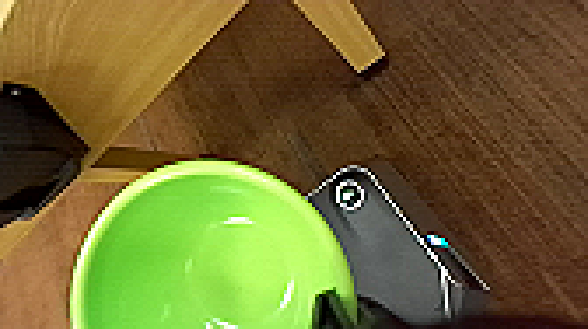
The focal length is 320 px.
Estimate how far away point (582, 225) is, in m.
0.643
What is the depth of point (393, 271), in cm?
53.0
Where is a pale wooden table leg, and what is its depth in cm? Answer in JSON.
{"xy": [334, 15], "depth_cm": 60.4}
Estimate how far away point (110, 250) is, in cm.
14.3
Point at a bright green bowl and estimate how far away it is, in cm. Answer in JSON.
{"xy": [211, 253], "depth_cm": 16.3}
